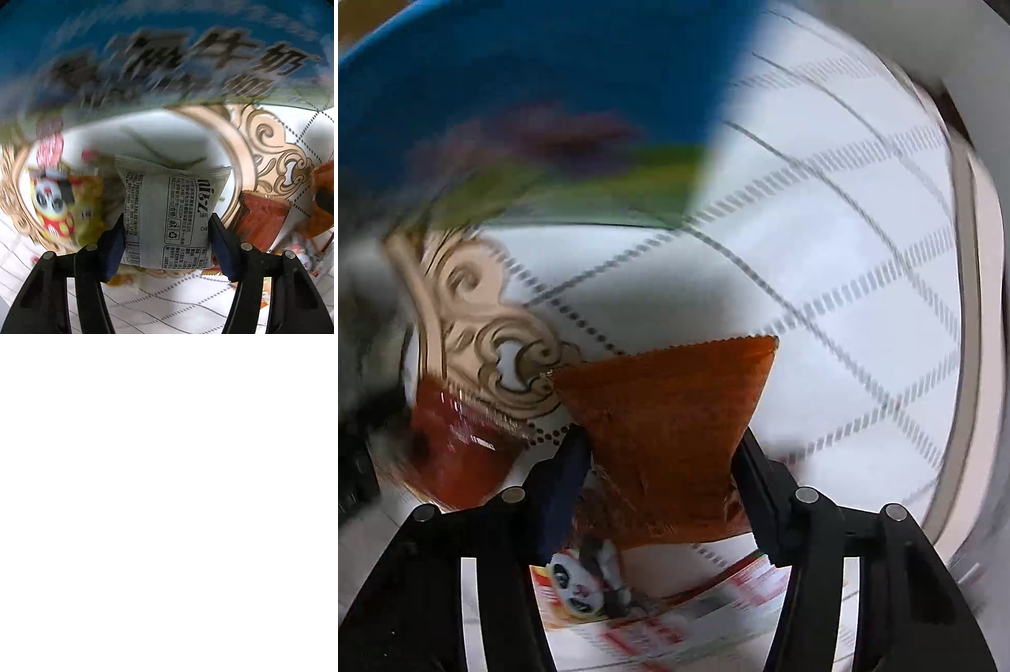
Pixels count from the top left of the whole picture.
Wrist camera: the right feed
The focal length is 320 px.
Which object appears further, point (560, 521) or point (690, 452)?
point (690, 452)

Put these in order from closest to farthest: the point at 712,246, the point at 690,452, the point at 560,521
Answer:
the point at 560,521 < the point at 690,452 < the point at 712,246

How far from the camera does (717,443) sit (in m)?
0.10

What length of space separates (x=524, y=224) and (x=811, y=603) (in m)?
0.16

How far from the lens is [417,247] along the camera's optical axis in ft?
0.39

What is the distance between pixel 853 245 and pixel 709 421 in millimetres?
94

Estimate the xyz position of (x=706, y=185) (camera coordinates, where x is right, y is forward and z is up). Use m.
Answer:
(0.014, 0.119, 0.061)

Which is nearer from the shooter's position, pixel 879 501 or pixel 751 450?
pixel 751 450

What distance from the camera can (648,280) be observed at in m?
0.12

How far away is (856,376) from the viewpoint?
4.56 inches

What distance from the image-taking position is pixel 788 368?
11.8 cm

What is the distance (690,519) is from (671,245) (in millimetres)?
105

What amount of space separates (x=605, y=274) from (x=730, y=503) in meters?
0.10

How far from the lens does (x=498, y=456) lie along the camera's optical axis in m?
0.13

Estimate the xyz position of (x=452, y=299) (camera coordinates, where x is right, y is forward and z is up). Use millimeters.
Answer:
(-100, 119, 18)

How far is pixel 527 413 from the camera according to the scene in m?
0.12

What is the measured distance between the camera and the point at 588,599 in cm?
11.1
